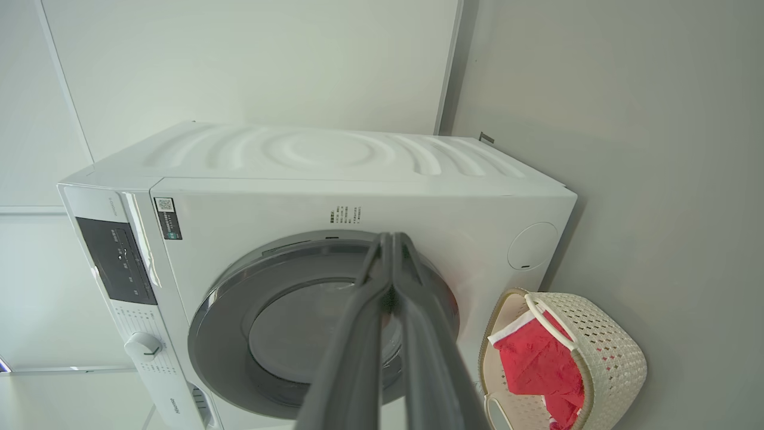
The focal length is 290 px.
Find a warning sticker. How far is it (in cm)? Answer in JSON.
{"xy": [346, 214], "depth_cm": 44.2}
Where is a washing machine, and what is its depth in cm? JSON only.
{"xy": [229, 215], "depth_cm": 40.5}
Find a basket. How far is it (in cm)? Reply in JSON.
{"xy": [609, 357], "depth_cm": 40.0}
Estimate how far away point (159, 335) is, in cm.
48.6
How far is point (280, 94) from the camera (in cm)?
88.6
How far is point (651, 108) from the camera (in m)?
0.443
